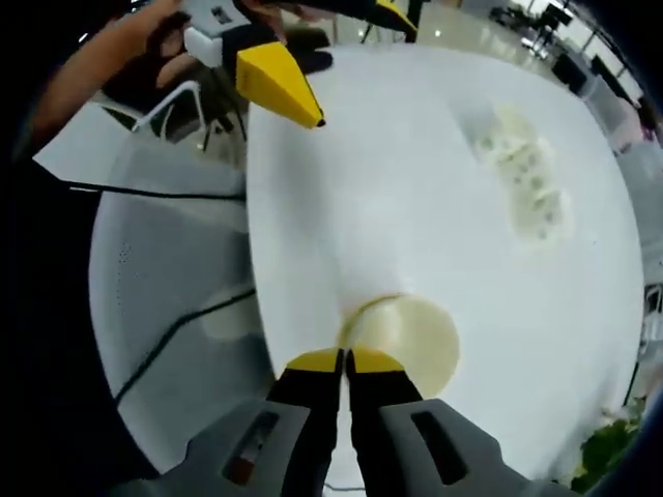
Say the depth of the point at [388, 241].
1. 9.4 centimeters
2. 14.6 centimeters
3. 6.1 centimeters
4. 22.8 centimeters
4
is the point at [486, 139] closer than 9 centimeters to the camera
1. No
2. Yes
1
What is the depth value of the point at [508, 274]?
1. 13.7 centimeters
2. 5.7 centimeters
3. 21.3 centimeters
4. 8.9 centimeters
3
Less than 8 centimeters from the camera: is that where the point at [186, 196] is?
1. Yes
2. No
2
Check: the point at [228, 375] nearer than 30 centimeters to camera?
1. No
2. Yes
2
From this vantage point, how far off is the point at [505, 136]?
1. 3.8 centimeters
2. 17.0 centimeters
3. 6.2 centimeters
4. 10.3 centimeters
2
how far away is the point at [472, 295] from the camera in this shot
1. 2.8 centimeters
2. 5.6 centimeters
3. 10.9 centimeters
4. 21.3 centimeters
4
